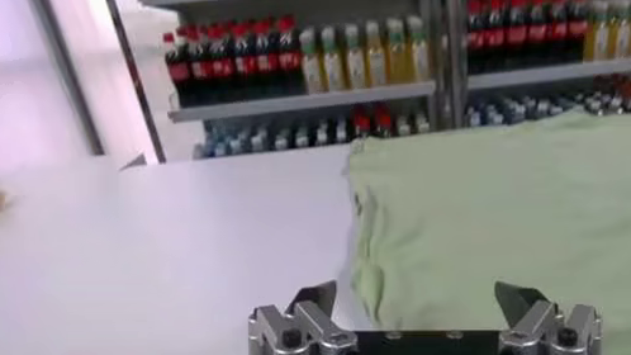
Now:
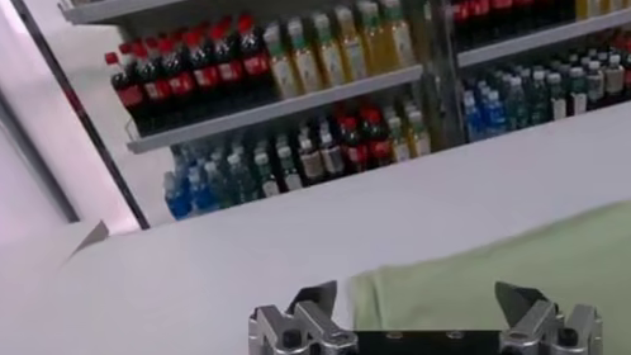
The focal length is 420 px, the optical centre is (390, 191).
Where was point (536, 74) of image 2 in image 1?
[540, 105]
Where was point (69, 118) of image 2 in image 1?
[123, 85]
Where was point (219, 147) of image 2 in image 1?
[246, 129]
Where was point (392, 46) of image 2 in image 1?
[411, 61]
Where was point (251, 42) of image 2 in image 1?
[288, 40]
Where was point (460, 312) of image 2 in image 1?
[381, 226]
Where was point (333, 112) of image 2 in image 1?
[352, 113]
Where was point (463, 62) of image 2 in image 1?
[473, 85]
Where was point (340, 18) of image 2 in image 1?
[368, 30]
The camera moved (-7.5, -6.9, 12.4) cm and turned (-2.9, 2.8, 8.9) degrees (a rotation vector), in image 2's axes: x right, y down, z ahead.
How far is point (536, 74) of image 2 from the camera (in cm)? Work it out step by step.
Same point in image 1: (540, 105)
Lens distortion: small
Corrected for the turn = (540, 105) rotated by (2.9, -2.8, -8.9) degrees = (502, 64)
Shift in x = 502 - 536 = -34 px
Pixels from centre = 502 - 390 = 112 px
Depth = (focal length · move right - pixels from centre · move ahead) / shift = (420 · (-7.5) - 112 · 12.4) / (-34) = (-3150 - 1388.8) / (-34) = -4538.8 / (-34) = 133.5 cm
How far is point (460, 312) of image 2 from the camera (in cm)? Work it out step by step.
Same point in image 1: (381, 226)
Lens distortion: small
Corrected for the turn = (381, 226) rotated by (2.9, -2.8, -8.9) degrees = (364, 207)
Shift in y = 207 - 312 = -105 px
Pixels from centre = 207 - 191 = 16 px
Depth = (focal length · move down - pixels from centre · move ahead) / shift = (420 · (-6.9) - 16 · 12.4) / (-105) = (-2898 - 198.4) / (-105) = -3096.4 / (-105) = 29.5 cm
